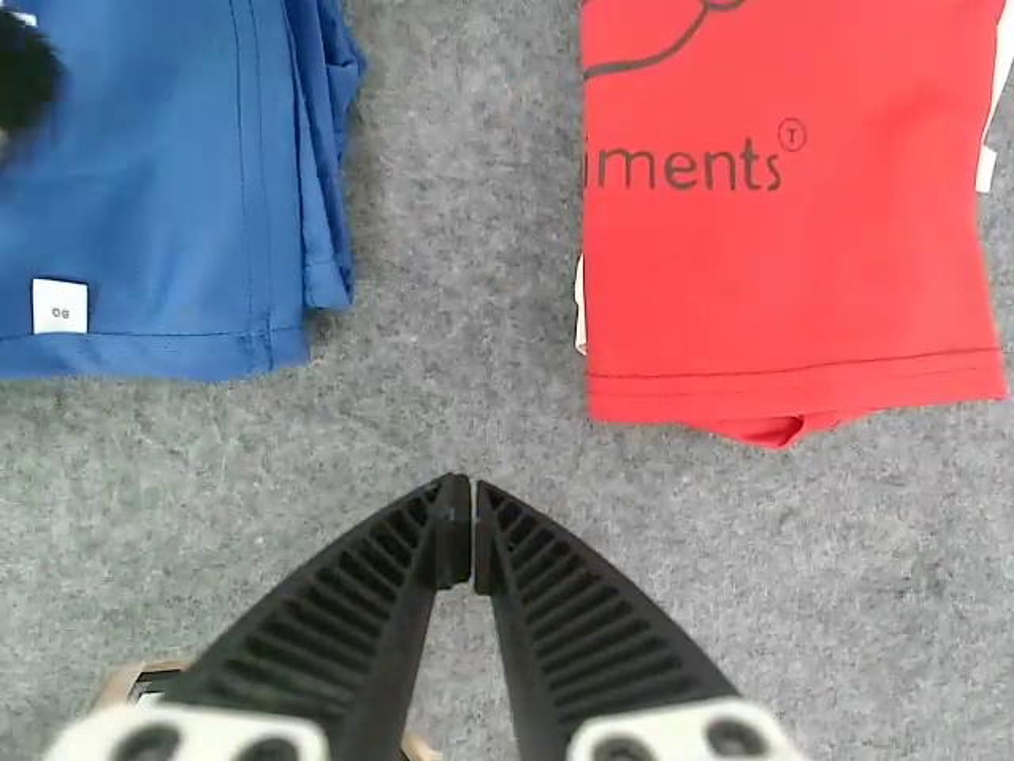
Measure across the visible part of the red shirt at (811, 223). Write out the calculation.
Actual span ~ 13.5 cm
Endpoints: (583, 223), (975, 223)
Span in the image = 975 - 583 = 392 px
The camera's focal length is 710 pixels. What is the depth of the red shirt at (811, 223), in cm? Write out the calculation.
Depth = focal length * actual span / span in the image = 710 * 13.5 / 392 = 24.5 cm
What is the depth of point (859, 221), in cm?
24.3
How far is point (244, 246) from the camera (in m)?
0.224
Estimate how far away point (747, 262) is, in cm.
24.0
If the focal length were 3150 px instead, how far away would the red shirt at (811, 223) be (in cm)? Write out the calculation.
Depth = focal length * actual span / span in the image = 3150 * 13.5 / 392 = 108.5 cm
